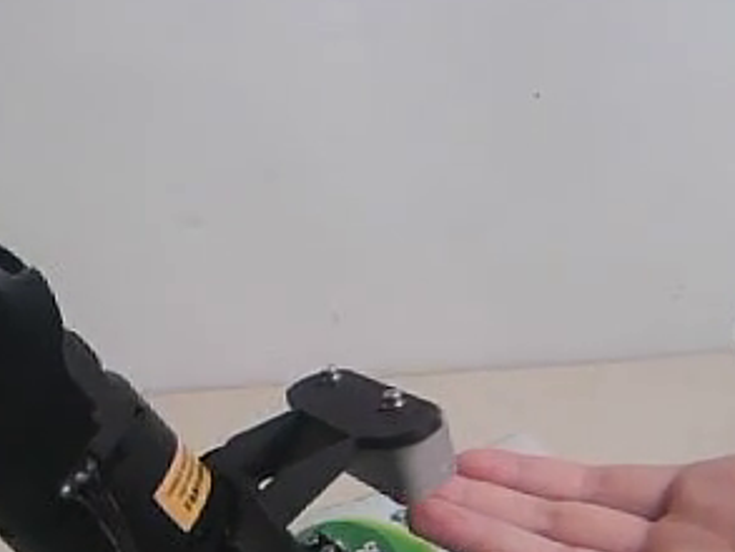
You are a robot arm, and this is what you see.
Question: Tell me the distance from the camera to the spot at [89, 505].
Answer: 30.3cm.

Question: camera to the spot at [721, 219] distance pls
Answer: 70.0cm.

Question: what is distance of the spot at [277, 287] to the camera
Answer: 79.9cm.

Question: From the camera's viewpoint, is the spot at [412, 43] closer in than the spot at [693, 480]? True or false?
Answer: False.

